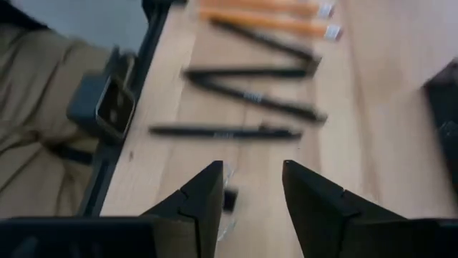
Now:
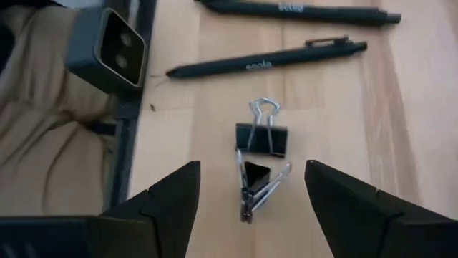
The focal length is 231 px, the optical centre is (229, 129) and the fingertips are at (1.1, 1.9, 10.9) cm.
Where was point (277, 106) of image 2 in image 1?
[232, 170]
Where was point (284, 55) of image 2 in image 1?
[243, 130]
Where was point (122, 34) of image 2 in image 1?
[118, 95]
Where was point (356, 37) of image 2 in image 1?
[296, 127]
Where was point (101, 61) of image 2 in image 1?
[99, 115]
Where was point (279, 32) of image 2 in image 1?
[242, 111]
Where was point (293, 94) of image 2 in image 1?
[245, 162]
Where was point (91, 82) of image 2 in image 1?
[84, 129]
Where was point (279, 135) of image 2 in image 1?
[230, 195]
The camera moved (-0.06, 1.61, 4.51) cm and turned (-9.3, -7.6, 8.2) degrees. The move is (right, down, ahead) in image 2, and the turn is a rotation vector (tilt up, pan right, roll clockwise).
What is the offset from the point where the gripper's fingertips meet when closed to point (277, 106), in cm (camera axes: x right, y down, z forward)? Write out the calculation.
Match in image 1: (232, 170)
Lens distortion: small
Without the rotation = (232, 170) rotated by (9.3, 7.6, -8.2) degrees = (266, 129)
Parallax in y = 129 - 106 = 23 px
Pixels from centre = 129 - 129 = 0 px
Depth = (focal length · move down - pixels from centre · move ahead) / parallax = (231 · 1.61 - 0 · 4.51) / 23 = (371.91 - 0) / 23 = 371.91 / 23 = 16.2 cm
Right of the camera = (x - centre x) · depth / focal length = (277 - 229) · 16.2 / 231 = 3.4 cm
Down from the camera = (y - centre y) · depth / focal length = (106 - 129) · 16.2 / 231 = -1.6 cm
Offset = (right, down, depth) - fingertips = (3.4, -1.6, 16.2) - (1.1, 1.9, 10.9) = (2.3, -3.5, 5.3) cm
Between the fingers? no
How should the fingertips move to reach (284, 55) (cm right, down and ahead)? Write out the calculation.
Match in image 1: (243, 130)
Lens distortion: small
Without the rotation = (243, 130) rotated by (9.3, 7.6, -8.2) degrees = (272, 88)
Parallax in y = 88 - 55 = 33 px
Pixels from centre = 88 - 129 = -41 px
Depth = (focal length · move down - pixels from centre · move ahead) / parallax = (231 · 1.61 - (-41) · 4.51) / 33 = (371.91 - (-184.91)) / 33 = 556.82 / 33 = 16.9 cm
Right of the camera = (x - centre x) · depth / focal length = (284 - 229) · 16.9 / 231 = 4.0 cm
Down from the camera = (y - centre y) · depth / focal length = (55 - 129) · 16.9 / 231 = -5.4 cm
Offset = (right, down, depth) - fingertips = (4.0, -5.4, 16.9) - (1.1, 1.9, 10.9) = (2.9, -7.3, 6.0) cm
Between the fingers? no
